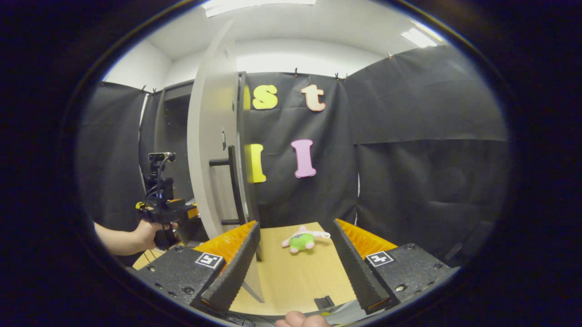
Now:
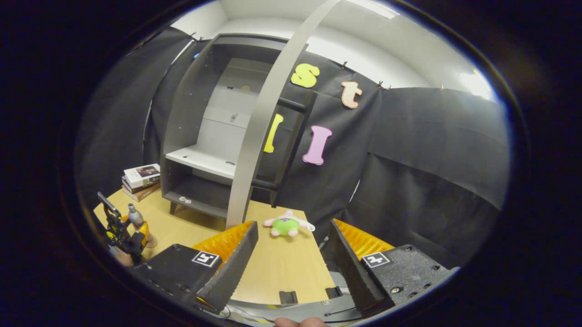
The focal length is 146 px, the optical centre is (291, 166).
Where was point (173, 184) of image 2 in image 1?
[190, 235]
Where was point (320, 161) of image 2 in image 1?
[313, 172]
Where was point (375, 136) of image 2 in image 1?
[354, 127]
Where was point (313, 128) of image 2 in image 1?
[292, 144]
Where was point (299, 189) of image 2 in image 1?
[306, 202]
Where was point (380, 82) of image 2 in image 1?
[336, 75]
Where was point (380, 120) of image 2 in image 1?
[352, 110]
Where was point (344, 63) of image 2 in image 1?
[295, 70]
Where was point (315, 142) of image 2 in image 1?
[300, 156]
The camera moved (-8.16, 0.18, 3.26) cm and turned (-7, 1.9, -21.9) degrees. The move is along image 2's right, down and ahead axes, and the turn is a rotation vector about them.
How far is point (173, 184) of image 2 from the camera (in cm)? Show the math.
Match in image 1: (190, 235)
Lens distortion: too large to triangulate
Estimated depth ≈ 50.9 cm
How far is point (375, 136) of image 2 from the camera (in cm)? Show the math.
Match in image 1: (354, 127)
Lens distortion: too large to triangulate
Estimated depth ≈ 104.4 cm
